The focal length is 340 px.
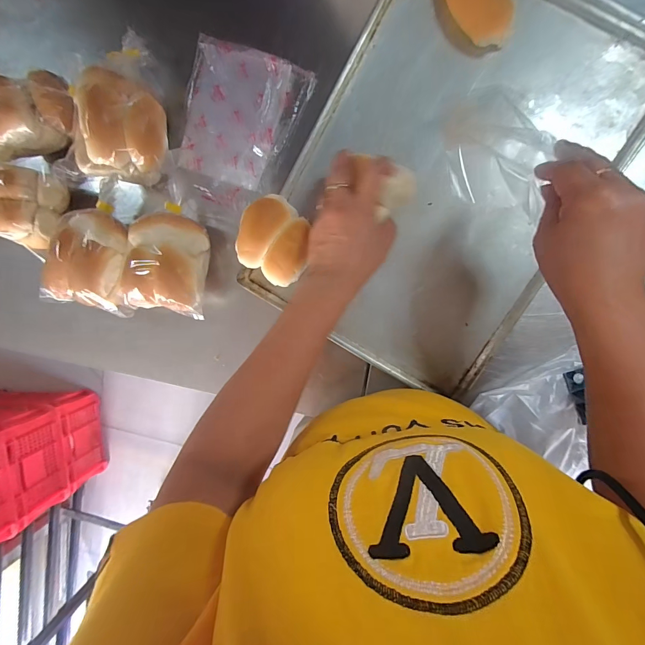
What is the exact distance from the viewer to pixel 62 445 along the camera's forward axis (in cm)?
118.9

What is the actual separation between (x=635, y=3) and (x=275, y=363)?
21.36 inches

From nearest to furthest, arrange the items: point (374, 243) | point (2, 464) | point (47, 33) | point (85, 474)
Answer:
point (374, 243) < point (47, 33) < point (2, 464) < point (85, 474)

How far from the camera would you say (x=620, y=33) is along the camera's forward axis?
36.7cm

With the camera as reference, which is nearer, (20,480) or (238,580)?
(238,580)

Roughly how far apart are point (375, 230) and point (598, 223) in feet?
0.59

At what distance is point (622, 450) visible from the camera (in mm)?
253

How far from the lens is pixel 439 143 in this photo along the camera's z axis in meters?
0.40

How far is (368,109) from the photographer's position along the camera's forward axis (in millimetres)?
410

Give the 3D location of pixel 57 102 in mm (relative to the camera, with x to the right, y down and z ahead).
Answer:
(-339, -281, 435)

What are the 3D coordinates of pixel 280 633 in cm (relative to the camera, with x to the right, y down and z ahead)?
(-1.8, 13.5, 14.8)

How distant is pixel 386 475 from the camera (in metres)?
0.21

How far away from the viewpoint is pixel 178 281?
399 mm

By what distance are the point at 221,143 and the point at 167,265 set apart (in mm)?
163

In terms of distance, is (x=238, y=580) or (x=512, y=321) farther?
(x=512, y=321)

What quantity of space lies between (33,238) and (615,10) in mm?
742

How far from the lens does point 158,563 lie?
0.21m

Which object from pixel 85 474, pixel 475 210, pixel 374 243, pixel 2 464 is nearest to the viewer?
pixel 374 243

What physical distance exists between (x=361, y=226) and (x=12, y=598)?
1.70 meters

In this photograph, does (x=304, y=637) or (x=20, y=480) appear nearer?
(x=304, y=637)

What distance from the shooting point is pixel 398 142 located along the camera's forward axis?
1.340 feet

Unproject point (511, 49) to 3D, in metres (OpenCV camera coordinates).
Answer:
(0.212, -0.306, 0.382)

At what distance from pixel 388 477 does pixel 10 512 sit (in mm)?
1363
